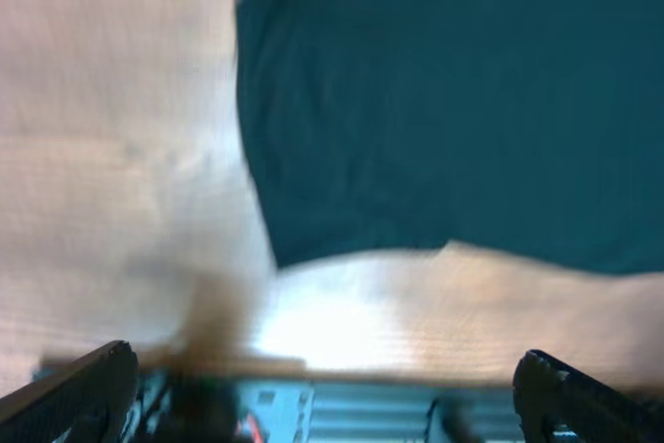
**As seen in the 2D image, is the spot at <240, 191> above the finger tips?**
yes

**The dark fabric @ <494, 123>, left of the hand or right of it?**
right

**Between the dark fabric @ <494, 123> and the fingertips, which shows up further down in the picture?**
the fingertips

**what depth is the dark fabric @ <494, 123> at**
15.7 inches

